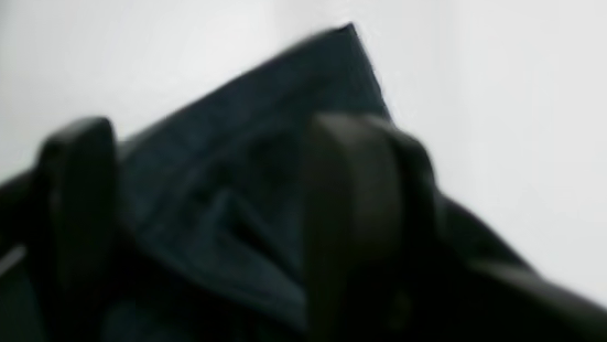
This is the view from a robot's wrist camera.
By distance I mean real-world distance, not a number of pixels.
point-to-point distance pixel (409,152)–pixel (131,220):
10.8 centimeters
pixel (86,153) z distance from camera:
9.4 centimeters
pixel (131,220) depth:
17.5 centimeters
which farther pixel (143,232) or pixel (409,152):
Pixel (143,232)
pixel (149,141) depth from viewpoint:
18.6 centimeters
range to pixel (174,218):
18.4 centimeters
